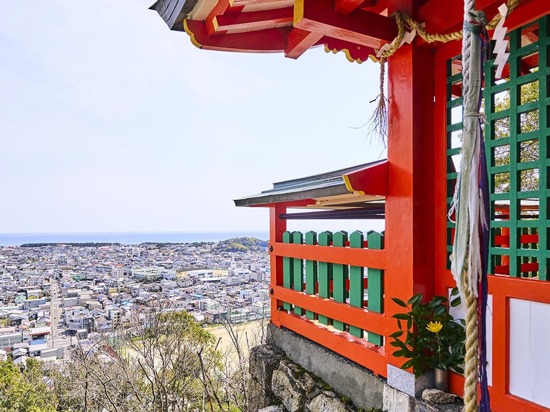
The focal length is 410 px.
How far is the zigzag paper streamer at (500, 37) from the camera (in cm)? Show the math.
Edge pixels: (499, 5), (499, 79)
Real span ≈ 30.3 cm
Apparent span = 79 - 5 = 74 px
Distance from the camera = focal length · real span / apparent span = 410 · 30.3 / 74 = 167.9 cm
